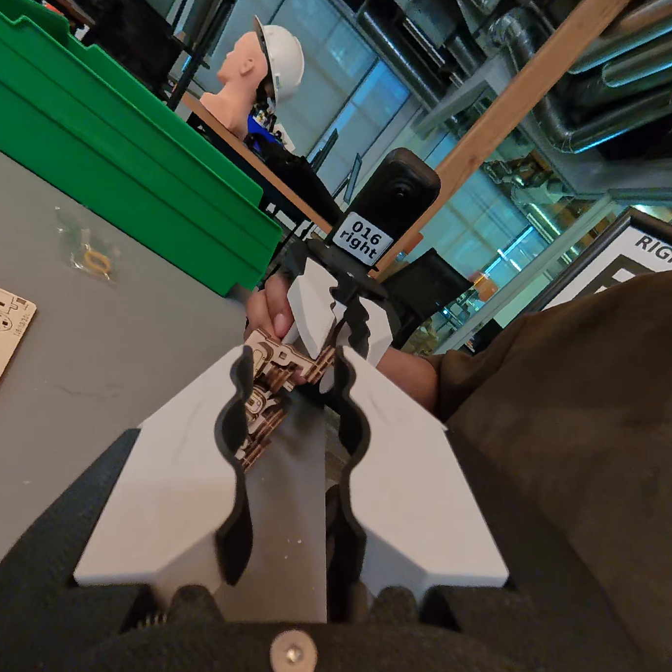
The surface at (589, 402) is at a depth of two hundred sixty-eight millimetres.
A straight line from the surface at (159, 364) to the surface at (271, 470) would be one hundred seven millimetres long.
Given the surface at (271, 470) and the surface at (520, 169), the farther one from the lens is the surface at (520, 169).
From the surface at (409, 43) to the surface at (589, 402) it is six thousand three hundred nine millimetres.
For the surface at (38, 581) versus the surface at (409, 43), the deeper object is the surface at (409, 43).
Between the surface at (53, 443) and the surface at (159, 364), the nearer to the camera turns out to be the surface at (53, 443).
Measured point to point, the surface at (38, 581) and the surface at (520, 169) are six thousand nine millimetres apart.
